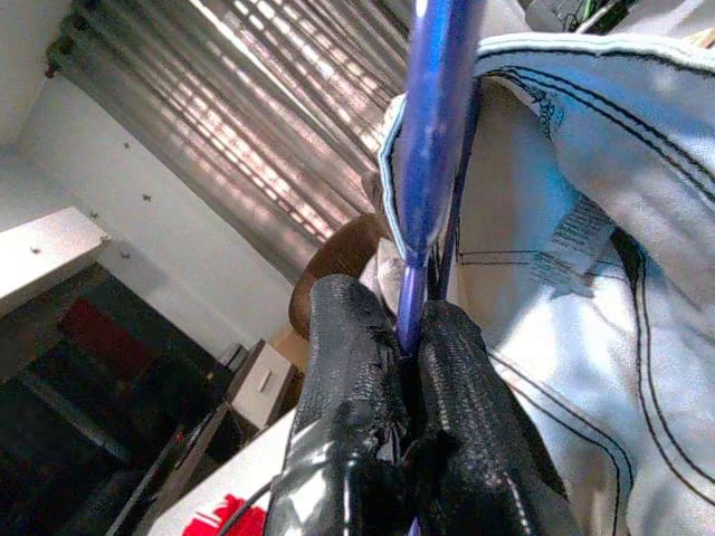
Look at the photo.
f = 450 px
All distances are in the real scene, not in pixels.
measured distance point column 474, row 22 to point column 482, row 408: 5 centimeters
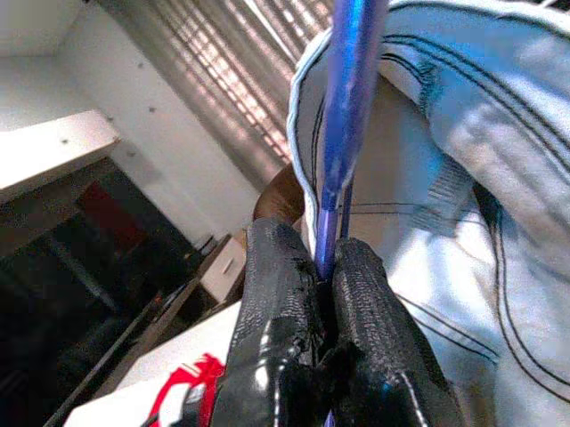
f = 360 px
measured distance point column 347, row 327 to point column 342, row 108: 4 centimeters
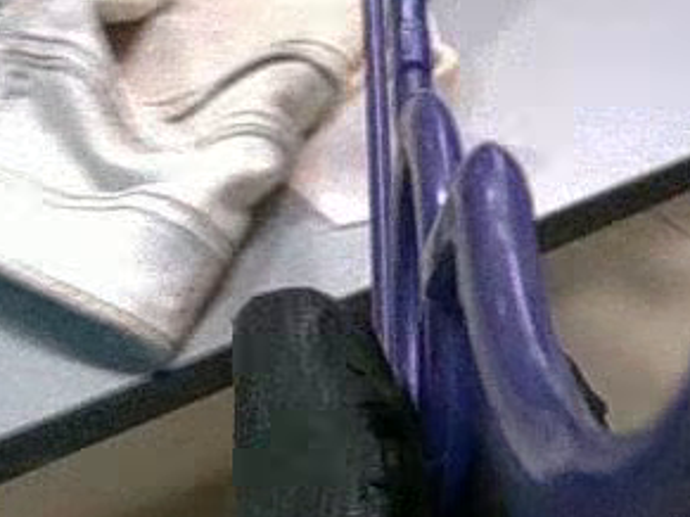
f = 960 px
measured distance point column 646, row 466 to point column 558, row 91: 32 centimeters
